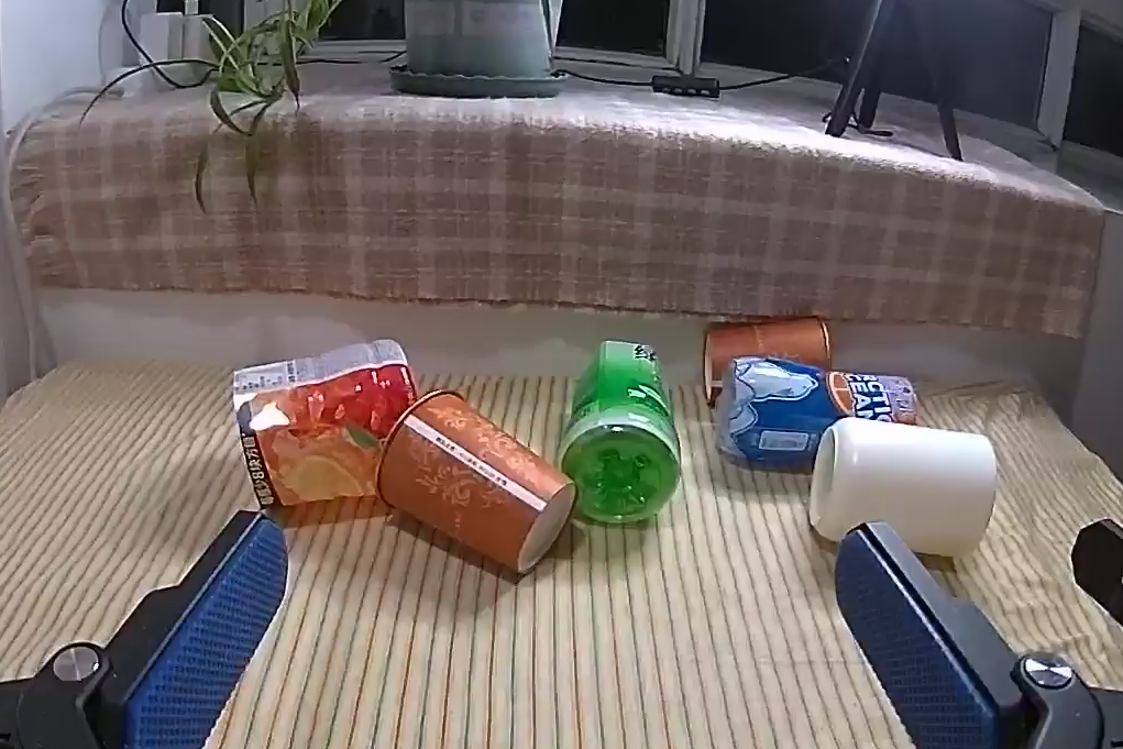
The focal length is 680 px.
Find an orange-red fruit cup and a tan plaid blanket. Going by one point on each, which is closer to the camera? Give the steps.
Orange-red fruit cup: pixel (457, 473), depth ≈ 31.2 cm
Tan plaid blanket: pixel (628, 200), depth ≈ 44.3 cm
Depths: 31.2 < 44.3
Closer: orange-red fruit cup
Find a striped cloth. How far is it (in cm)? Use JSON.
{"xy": [647, 741], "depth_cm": 23.9}
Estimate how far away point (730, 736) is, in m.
0.241
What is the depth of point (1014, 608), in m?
0.294
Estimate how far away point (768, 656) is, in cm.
28.1
